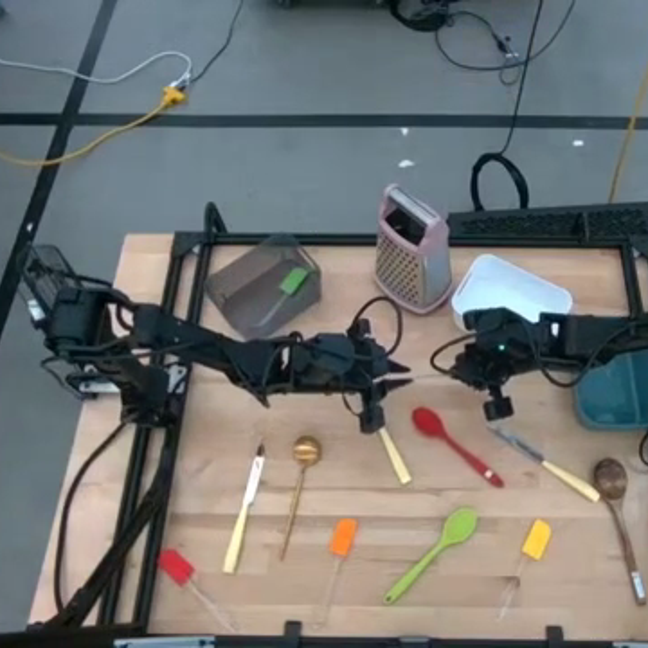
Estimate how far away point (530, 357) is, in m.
0.85
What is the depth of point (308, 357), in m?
0.79
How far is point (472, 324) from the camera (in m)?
0.92
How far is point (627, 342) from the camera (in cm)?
75.5
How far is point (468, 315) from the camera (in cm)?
92.4
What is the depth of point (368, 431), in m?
0.88
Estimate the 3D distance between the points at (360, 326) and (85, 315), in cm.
39.3
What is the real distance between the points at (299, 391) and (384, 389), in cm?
13.2
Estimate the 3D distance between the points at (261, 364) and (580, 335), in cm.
44.9
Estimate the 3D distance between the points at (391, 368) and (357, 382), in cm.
9.6
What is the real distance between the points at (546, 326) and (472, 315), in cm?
13.7
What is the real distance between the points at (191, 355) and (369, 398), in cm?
28.5
